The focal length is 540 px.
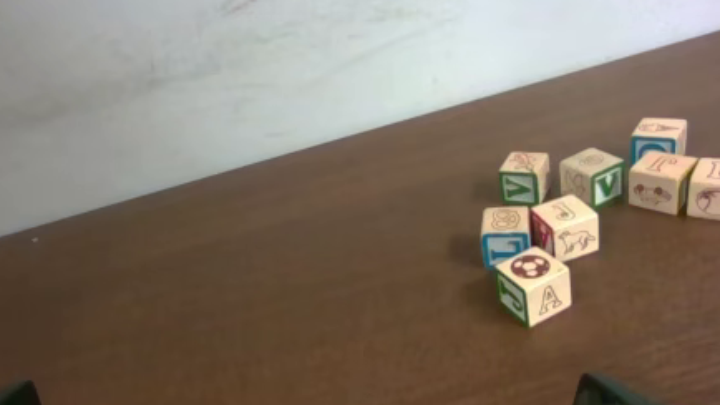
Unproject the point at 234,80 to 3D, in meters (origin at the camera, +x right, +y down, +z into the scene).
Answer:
(-0.139, -0.134, 0.588)

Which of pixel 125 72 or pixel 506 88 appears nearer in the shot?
pixel 125 72

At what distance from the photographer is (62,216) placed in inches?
25.10

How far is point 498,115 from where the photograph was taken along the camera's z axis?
1.921ft

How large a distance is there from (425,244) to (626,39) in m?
0.386

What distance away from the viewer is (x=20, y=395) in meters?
0.081

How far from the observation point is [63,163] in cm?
60.6

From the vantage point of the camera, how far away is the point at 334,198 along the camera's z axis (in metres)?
0.517

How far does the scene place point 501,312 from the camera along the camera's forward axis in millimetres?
341

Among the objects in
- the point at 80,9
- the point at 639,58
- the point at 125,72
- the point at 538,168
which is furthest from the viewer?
the point at 639,58

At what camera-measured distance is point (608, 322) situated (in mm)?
316

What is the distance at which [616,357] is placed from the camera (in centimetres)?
29.5

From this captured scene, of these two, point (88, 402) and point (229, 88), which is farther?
point (229, 88)

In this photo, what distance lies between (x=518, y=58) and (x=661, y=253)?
0.328m

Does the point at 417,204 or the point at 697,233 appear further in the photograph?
the point at 417,204

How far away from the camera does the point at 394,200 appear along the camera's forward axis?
48.8 centimetres

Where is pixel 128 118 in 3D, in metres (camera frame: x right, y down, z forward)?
(-0.263, -0.095, 0.592)

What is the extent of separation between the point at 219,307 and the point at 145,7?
0.332m

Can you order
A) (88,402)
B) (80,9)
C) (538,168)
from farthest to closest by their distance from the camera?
(80,9) → (538,168) → (88,402)

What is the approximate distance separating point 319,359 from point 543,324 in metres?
0.137

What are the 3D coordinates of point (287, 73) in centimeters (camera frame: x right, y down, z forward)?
(-8.1, -14.2, 59.3)

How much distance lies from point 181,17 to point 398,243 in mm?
335

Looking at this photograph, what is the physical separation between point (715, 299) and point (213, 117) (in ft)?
1.607
